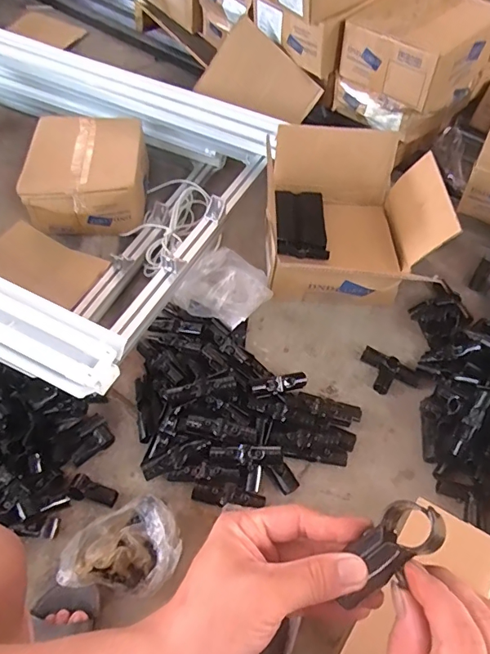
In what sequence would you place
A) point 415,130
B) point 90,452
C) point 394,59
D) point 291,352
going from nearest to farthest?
point 90,452 → point 291,352 → point 394,59 → point 415,130

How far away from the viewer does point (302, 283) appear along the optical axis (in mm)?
1042

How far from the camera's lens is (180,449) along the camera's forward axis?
829mm

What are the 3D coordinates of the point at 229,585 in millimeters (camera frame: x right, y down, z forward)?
(-9, 151, 266)

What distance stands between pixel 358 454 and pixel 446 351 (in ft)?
0.984

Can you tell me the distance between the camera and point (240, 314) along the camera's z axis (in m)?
1.005

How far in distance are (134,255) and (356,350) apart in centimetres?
57.0

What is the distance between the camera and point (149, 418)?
87.6 centimetres

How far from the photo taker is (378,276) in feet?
3.340

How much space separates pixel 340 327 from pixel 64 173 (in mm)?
803

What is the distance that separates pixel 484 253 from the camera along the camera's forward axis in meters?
1.257

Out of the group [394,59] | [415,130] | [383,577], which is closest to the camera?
[383,577]

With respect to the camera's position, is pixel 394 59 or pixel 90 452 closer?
pixel 90 452

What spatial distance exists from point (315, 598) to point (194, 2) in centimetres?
184.5

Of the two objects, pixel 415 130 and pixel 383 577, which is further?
pixel 415 130

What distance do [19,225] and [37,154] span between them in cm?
19.7

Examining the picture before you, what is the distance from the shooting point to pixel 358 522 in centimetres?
30.2

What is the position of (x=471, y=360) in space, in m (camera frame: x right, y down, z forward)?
(0.468, 0.068, 0.943)

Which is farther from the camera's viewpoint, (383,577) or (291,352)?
(291,352)

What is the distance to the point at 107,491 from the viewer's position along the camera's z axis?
0.808m

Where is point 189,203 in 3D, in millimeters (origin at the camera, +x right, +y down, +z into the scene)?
(-152, -340, 1261)

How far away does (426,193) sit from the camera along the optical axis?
1046 millimetres

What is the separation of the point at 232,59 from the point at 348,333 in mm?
934
